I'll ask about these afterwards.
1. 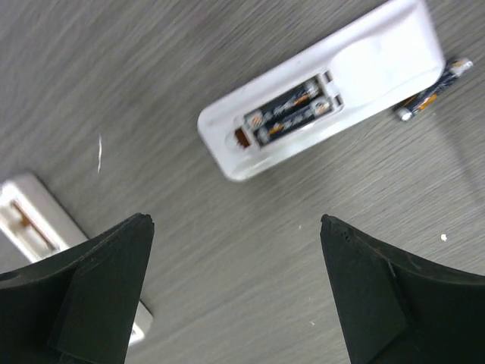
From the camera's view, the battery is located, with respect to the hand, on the right.
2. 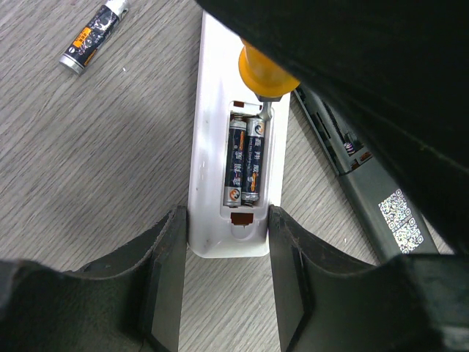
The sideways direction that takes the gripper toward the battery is left.
